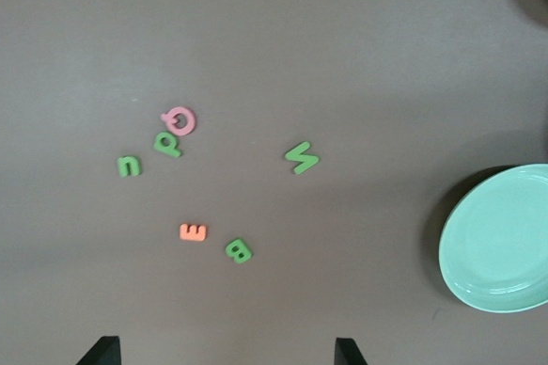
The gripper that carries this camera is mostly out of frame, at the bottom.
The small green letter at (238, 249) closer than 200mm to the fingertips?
no
